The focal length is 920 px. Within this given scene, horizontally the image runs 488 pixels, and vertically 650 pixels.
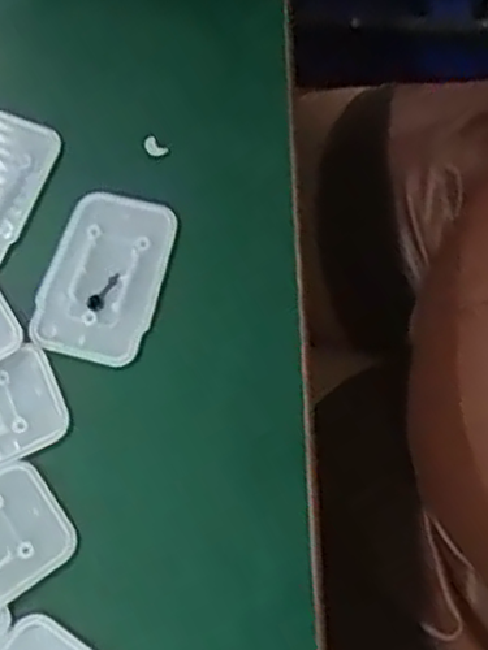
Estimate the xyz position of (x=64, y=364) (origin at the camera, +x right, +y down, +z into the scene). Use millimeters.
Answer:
(-69, 15, 350)

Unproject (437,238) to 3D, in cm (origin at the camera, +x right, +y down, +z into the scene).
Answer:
(10.1, -4.5, 48.8)

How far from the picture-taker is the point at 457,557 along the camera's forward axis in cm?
43.5

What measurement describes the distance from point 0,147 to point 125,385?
0.377ft

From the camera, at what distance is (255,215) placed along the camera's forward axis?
0.376 m

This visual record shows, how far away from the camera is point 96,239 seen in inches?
14.41

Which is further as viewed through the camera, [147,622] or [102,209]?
[102,209]

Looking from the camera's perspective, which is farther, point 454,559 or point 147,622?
point 454,559

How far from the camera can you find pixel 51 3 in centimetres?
41.4

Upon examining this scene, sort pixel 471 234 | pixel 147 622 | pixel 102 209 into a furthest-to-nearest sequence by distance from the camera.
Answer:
pixel 471 234 → pixel 102 209 → pixel 147 622

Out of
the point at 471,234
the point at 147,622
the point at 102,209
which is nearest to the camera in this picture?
the point at 147,622

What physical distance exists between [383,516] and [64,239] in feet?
0.731

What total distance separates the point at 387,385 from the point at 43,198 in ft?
0.730

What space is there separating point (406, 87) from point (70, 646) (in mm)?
380

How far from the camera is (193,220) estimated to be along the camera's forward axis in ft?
1.214

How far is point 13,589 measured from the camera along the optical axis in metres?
0.313

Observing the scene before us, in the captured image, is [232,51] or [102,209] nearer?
[102,209]

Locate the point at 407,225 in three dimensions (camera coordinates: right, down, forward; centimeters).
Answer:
(8.8, -5.3, 50.2)

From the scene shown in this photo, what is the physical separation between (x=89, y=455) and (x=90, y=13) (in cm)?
20.0

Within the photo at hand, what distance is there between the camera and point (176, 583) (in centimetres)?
32.5

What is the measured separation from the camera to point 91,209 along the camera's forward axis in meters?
0.371

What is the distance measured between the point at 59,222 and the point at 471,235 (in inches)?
7.02

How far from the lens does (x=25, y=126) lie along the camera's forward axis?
0.385 meters
